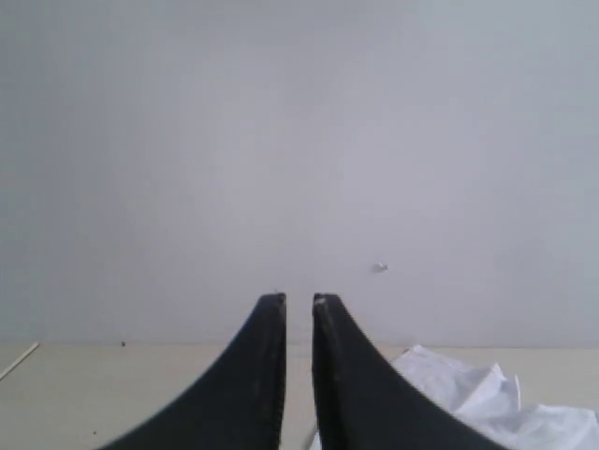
Can you tell how far pixel (491, 25) is from the camera (m)?
0.59 metres
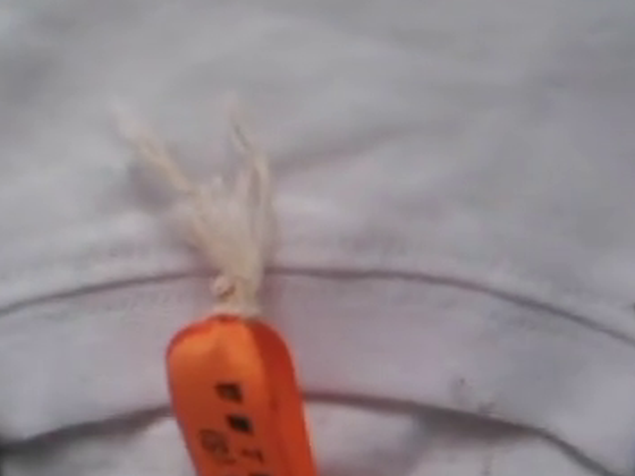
Can you tell how far pixel (99, 181) is from the camera (m)?
0.12 metres
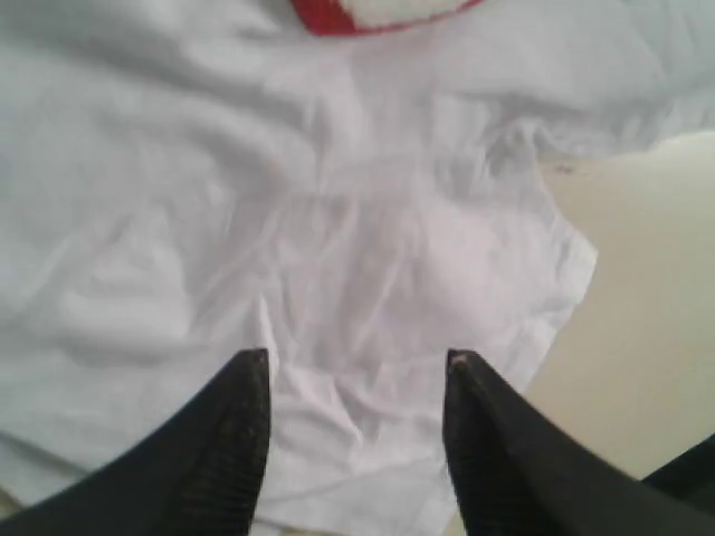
Can you tell how far pixel (458, 453) is from the camera (m)?
0.11 metres
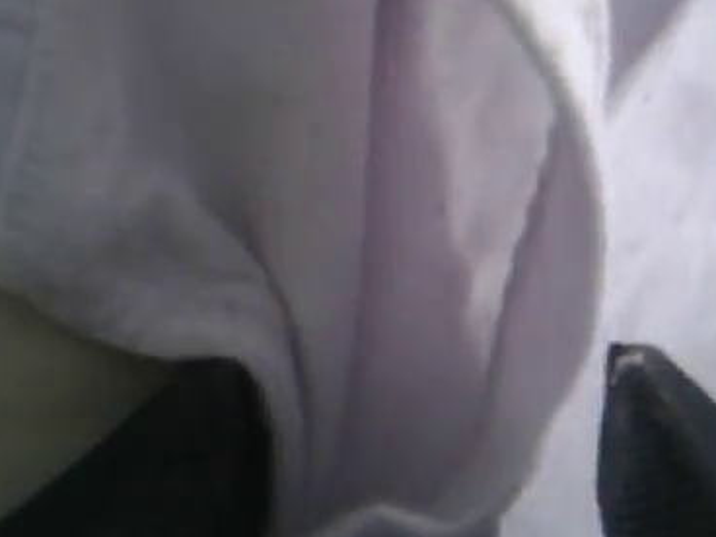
Can you tell how far pixel (267, 376) is from the camera (m)?
0.11 metres
